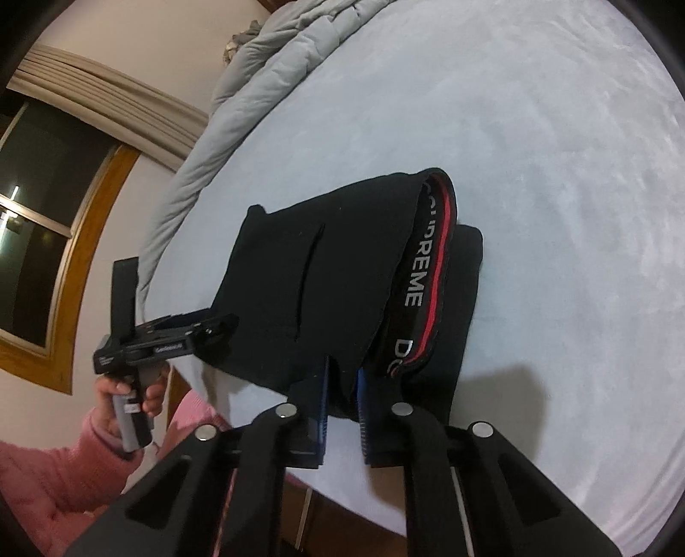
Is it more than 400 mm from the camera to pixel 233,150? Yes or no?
Yes

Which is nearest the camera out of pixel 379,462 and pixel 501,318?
pixel 379,462

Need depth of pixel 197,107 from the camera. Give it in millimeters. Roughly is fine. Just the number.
1078

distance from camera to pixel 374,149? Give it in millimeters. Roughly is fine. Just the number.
290

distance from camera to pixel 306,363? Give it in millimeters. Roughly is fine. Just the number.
183

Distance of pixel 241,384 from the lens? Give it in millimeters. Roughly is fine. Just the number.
301

